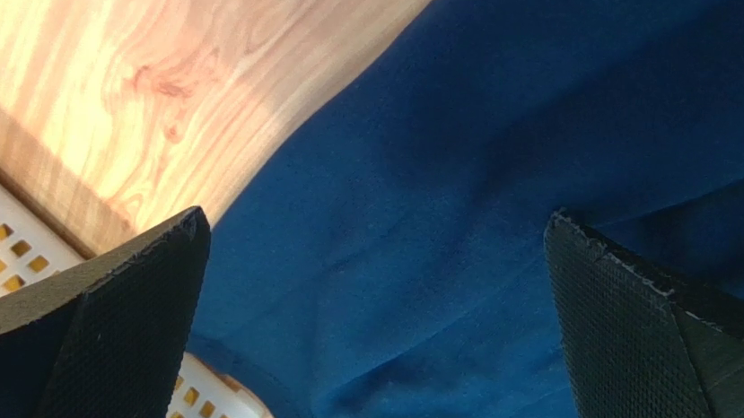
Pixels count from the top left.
> If the left and right halves of the photo were swapped, would the part of the navy cloth seen at (662, 74) end up in the right half?
no
> Which image half, right or left, should the arm drop a lid in so it shares a side with the part of the navy cloth seen at (662, 74)?
right
